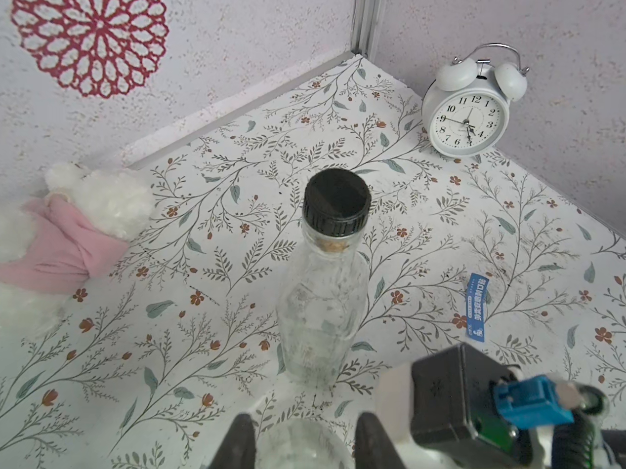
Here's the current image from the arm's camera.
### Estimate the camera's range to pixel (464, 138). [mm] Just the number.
484

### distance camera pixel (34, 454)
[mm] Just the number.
308

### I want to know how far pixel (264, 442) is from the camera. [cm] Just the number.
31

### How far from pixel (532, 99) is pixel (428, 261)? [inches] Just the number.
12

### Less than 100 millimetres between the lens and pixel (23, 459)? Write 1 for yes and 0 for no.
0

